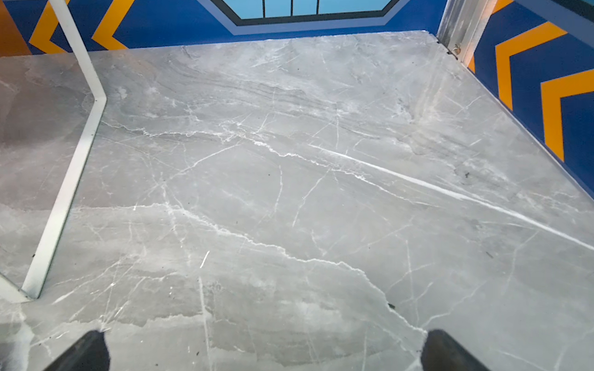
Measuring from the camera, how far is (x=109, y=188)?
23.2cm

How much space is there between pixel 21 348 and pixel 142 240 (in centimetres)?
8.0

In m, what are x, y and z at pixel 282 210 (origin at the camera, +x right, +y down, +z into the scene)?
(-0.012, 0.016, 0.228)

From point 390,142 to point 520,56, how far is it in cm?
22.3

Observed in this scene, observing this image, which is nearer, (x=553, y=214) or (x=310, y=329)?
(x=310, y=329)

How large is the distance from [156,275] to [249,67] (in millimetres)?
246

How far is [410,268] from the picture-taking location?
0.205 meters

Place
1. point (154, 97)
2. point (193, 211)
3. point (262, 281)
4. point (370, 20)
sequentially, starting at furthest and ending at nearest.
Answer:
point (370, 20), point (154, 97), point (193, 211), point (262, 281)

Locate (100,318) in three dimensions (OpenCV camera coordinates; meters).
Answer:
(-0.114, 0.072, 0.174)

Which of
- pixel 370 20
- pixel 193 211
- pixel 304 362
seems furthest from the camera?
pixel 370 20

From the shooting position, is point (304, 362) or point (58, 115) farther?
point (58, 115)

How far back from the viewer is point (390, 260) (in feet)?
0.680

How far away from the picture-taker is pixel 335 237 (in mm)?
216

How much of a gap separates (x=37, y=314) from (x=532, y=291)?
29.1 centimetres

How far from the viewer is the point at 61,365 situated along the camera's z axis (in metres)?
0.072

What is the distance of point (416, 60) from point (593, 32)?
147 mm

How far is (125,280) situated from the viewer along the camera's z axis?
0.188 meters

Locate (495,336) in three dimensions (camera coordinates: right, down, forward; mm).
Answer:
(105, 76, 183)

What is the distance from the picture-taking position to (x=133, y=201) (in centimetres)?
22.5

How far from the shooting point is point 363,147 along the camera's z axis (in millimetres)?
274

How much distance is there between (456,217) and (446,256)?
33 mm

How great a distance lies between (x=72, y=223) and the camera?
211mm

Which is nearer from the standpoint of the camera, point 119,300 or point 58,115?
point 119,300
